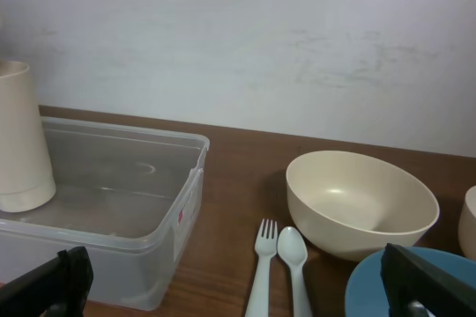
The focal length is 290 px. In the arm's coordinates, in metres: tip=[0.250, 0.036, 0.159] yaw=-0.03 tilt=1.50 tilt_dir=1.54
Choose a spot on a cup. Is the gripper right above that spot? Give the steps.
Cup: pixel (3, 132)
Going straight down, the gripper lands: below the picture
Gap right in the picture ≈ -0.246 m
Gap up in the picture ≈ 0.216 m
Picture right, in the arm's axes = (cos(yaw), sin(yaw)) = (cos(-0.03), sin(-0.03)) = (1.000, -0.030)
Picture up, in the arm's axes = (-sin(yaw), cos(yaw)) = (0.030, 1.000)
Move = gap right · picture right + gap up · picture up = -0.246 · (1.000, -0.030) + 0.216 · (0.030, 1.000) = (-0.240, 0.223) m
Target = tip + move = (0.250, 0.036) + (-0.240, 0.223) = (0.010, 0.259) m
Distance to move = √((-0.240)² + 0.223²) = 0.328 m
Lined up (within 0.02 m)? 0.328 ≥ 0.02, so no
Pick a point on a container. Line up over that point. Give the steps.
Container: pixel (189, 188)
Going straight down, the gripper lands: below the picture
Gap right in the picture ≈ -0.035 m
Gap up in the picture ≈ 0.156 m
Picture right, in the arm's axes = (cos(yaw), sin(yaw)) = (cos(-0.03), sin(-0.03)) = (1.000, -0.030)
Picture up, in the arm's axes = (-sin(yaw), cos(yaw)) = (0.030, 1.000)
Move = gap right · picture right + gap up · picture up = -0.035 · (1.000, -0.030) + 0.156 · (0.030, 1.000) = (-0.030, 0.157) m
Target = tip + move = (0.250, 0.036) + (-0.030, 0.157) = (0.220, 0.193) m
Distance to move = √((-0.030)² + 0.157²) = 0.160 m
Lined up already (within 0.02 m)? 0.160 ≥ 0.02, so no
